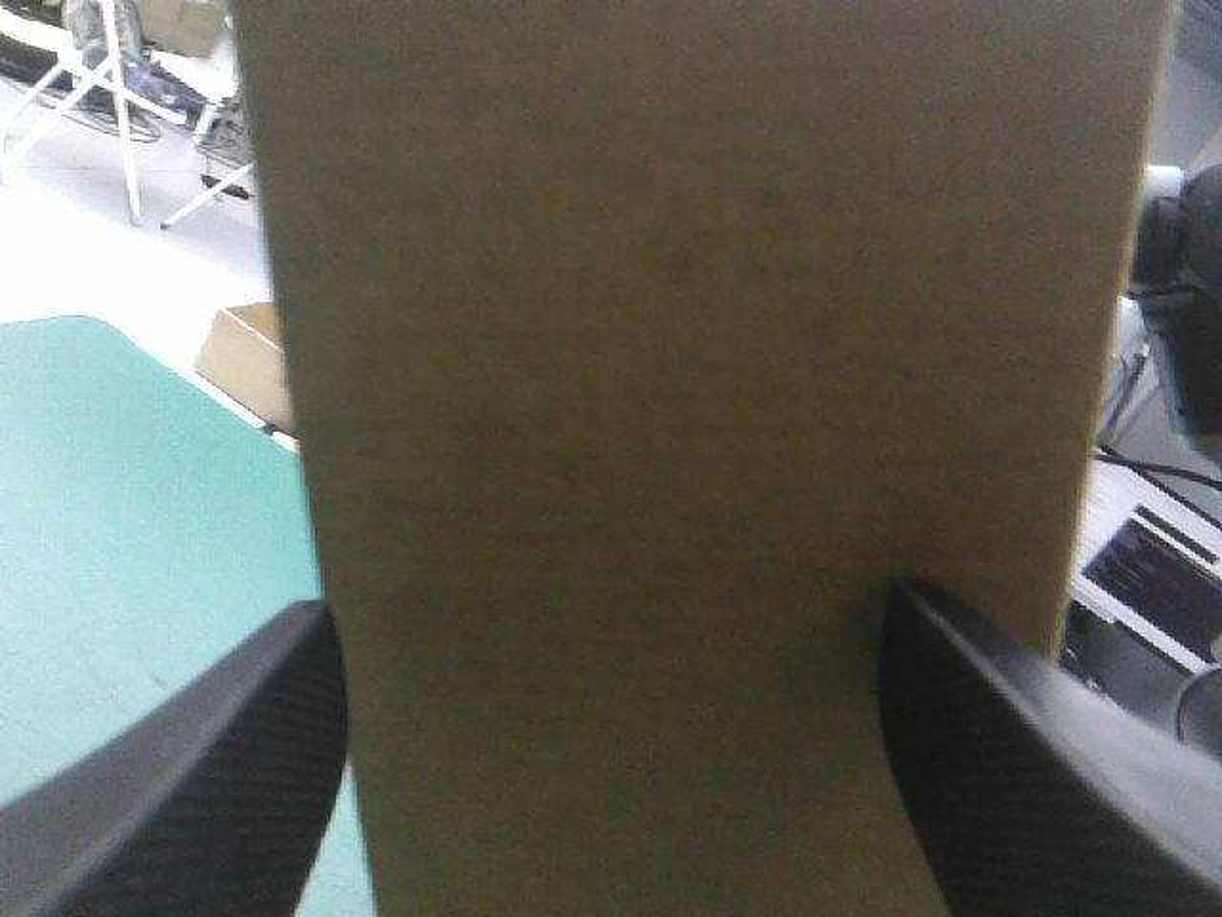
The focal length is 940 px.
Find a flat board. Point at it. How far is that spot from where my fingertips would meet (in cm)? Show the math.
Where the fingertips would meet: pixel (616, 659), depth ~ 12.0 cm
Flat board: pixel (707, 421), depth ~ 11.2 cm
Ahead = object depth - fingertip depth = 11.2 - 12.0 = -0.8 cm
Right of the fingertips ~ 1.1 cm
Down from the fingertips ~ -3.0 cm
Straight-line distance = sqrt(ahead**2 + right**2 + down**2) = sqrt((-0.8)**2 + 1.1**2 + (-3.0)**2) = 3.3 cm
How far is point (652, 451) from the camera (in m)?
0.113
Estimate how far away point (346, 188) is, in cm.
10.3
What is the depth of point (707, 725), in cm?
12.5
